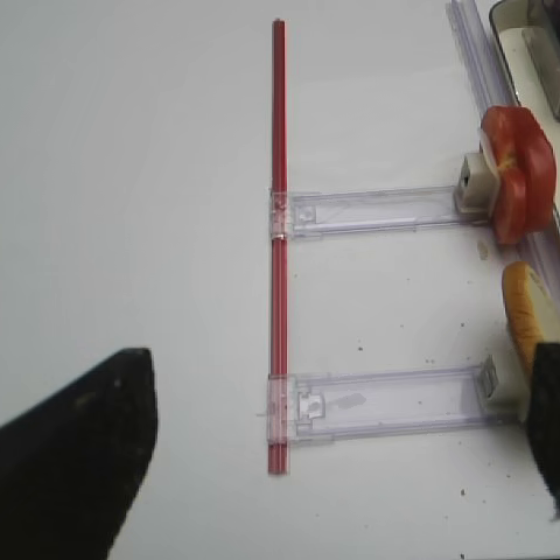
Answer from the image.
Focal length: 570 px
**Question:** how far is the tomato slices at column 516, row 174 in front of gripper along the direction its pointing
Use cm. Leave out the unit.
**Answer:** 23.5

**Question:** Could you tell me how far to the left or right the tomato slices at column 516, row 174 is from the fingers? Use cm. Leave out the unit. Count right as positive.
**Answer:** 10.8

